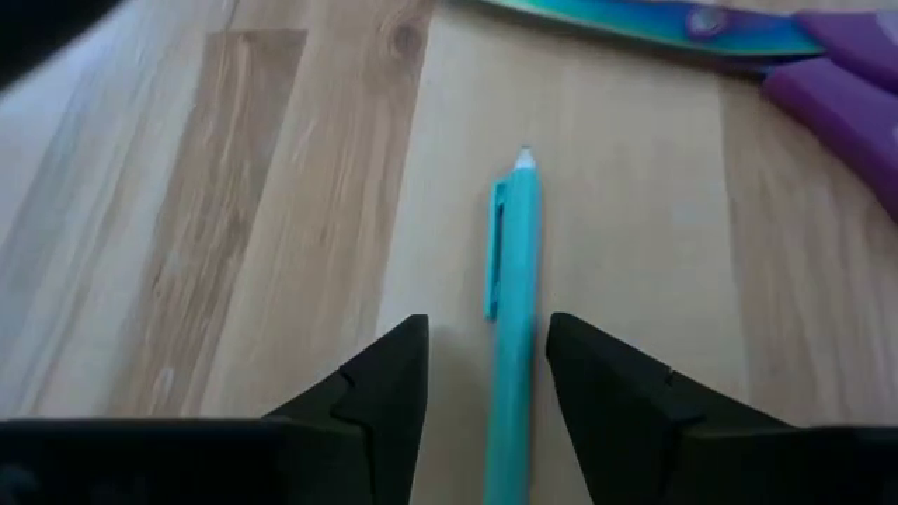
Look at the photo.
If I'm facing the camera, should I look to my left or right of the teal pen located at (515, 208) to find the scissors located at (821, 55)? Answer: left
Tearing strips off a print of this image starting at its bottom, which of the scissors located at (821, 55) or the teal pen located at (515, 208) is torn away first? Answer: the teal pen
If a detector's box slid from the scissors located at (821, 55) onto the teal pen located at (515, 208) by mistake, did it slide right or left? Answer: left
